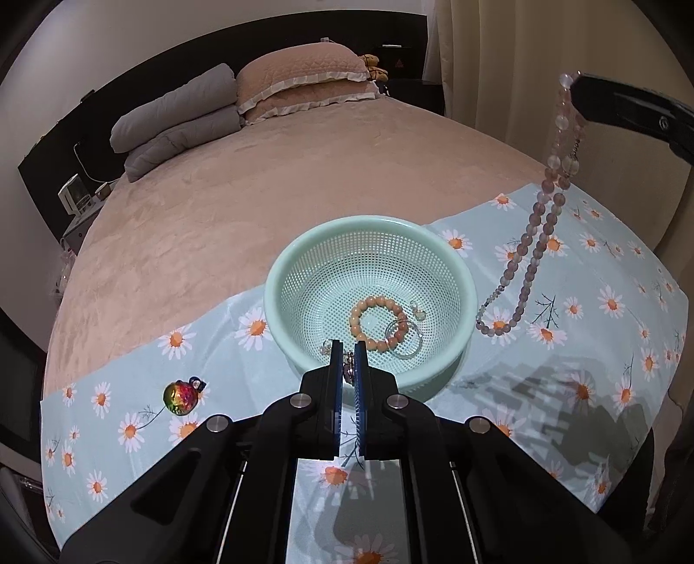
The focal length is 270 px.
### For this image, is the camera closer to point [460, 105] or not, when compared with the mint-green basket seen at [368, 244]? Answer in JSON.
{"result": false}

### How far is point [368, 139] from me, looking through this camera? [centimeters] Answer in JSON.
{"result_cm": 68.3}

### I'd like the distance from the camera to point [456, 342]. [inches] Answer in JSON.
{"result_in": 8.2}

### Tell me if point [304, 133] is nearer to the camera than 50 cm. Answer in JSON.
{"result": false}

